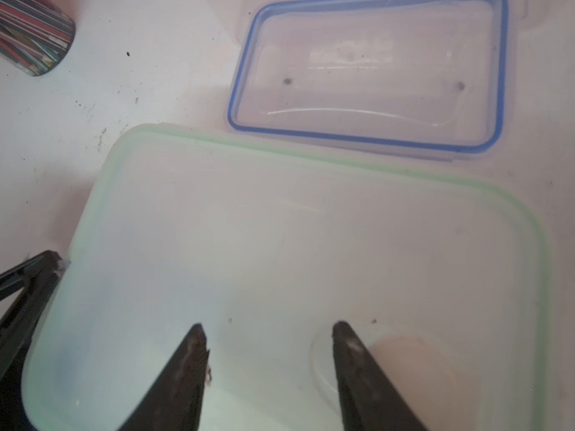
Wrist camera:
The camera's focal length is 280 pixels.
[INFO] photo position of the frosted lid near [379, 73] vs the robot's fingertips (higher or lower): Higher
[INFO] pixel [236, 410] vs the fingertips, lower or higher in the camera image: Lower
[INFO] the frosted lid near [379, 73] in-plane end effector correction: Right: 77 millimetres / up: 63 millimetres
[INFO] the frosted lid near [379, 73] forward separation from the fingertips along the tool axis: 146 millimetres
